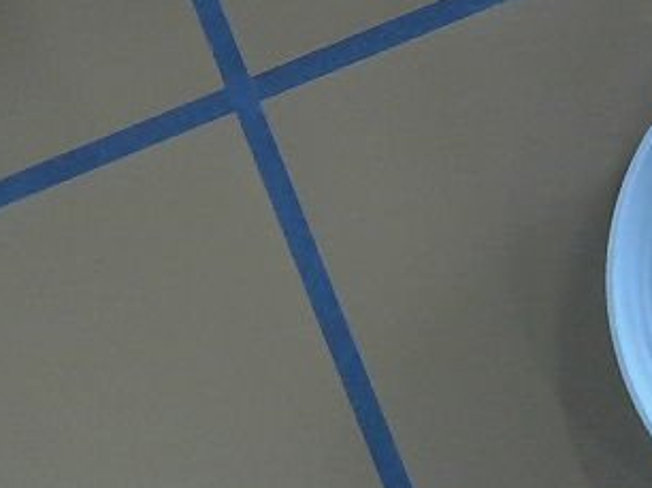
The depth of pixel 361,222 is 0.38 metres.
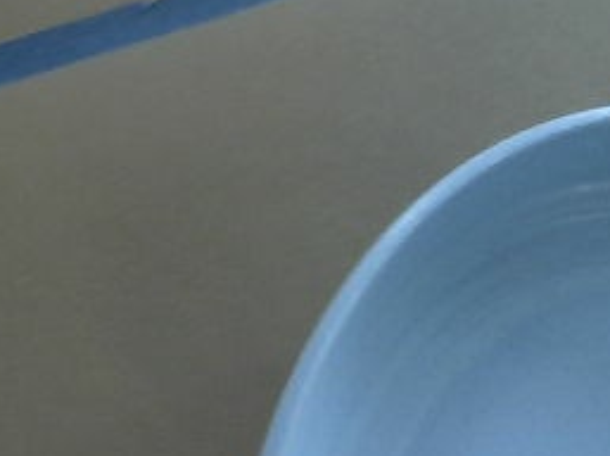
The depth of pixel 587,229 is 0.22 metres.
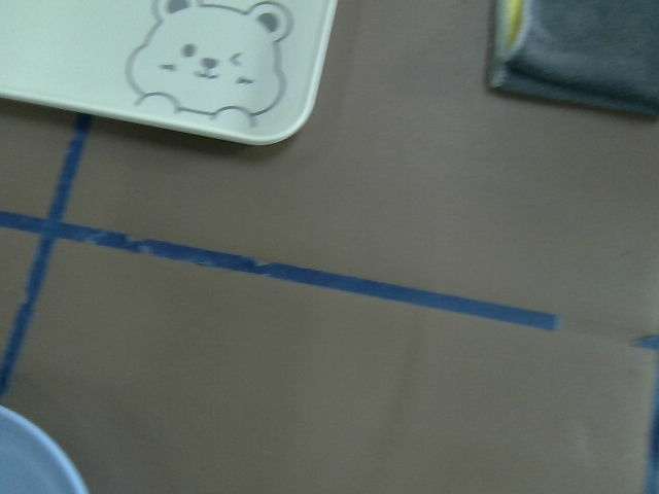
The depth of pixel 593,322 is 0.30 metres.
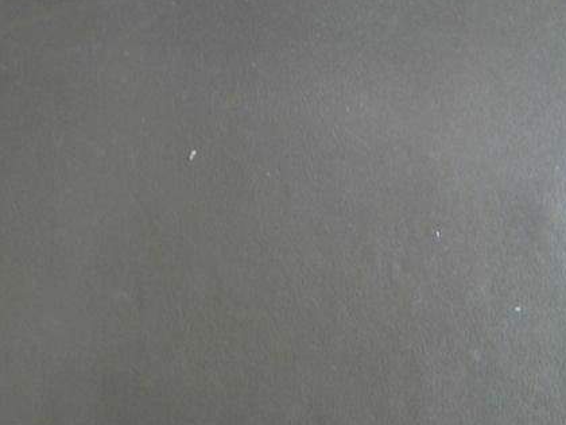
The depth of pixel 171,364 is 0.17 metres.
